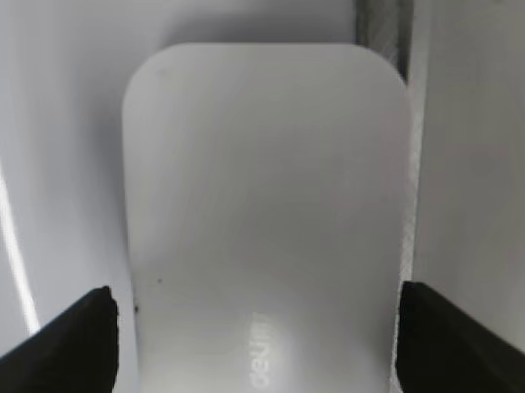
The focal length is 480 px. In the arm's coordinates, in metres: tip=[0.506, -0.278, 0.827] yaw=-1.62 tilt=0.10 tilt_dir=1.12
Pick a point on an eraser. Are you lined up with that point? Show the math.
Eraser: at (263, 254)
Going straight down, the gripper lands at: (255, 316)
Gap right in the image ≈ 0.002 m
Gap up in the image ≈ 0.017 m
Image right, in the arm's axes = (cos(yaw), sin(yaw)) = (cos(-1.62), sin(-1.62)) = (-0.049, -0.999)
Image up, in the arm's axes = (-sin(yaw), cos(yaw)) = (0.999, -0.049)
Move = gap right * image right + gap up * image up = 0.002 * (-0.049, -0.999) + 0.017 * (0.999, -0.049) = (0.017, -0.003) m
New position = tip + move = (0.506, -0.278) + (0.017, -0.003) = (0.523, -0.281) m
Length of the move = sqrt(0.017^2 + (-0.003)^2) = 0.017 m
Lined up (within 0.02 m)? 0.017 < 0.02, so yes
